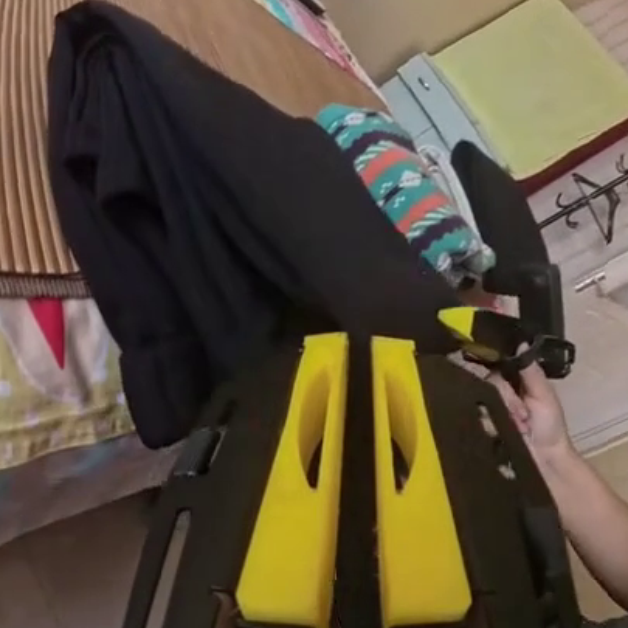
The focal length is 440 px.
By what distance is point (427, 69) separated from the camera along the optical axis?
231.0 centimetres

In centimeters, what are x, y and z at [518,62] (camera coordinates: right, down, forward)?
(115.2, -151.0, 216.6)

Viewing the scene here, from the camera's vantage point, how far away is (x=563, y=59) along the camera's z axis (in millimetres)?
2039

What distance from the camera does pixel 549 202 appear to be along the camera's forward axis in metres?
2.343

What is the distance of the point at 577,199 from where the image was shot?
2234 mm

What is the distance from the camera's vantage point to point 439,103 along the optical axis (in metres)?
2.282

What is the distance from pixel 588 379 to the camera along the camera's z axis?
2.296m

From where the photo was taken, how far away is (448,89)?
2.262 meters

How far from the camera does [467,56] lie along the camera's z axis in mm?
2301

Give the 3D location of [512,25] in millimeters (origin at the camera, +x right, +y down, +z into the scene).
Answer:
(1136, -1782, 2161)

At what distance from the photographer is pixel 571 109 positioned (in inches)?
80.41
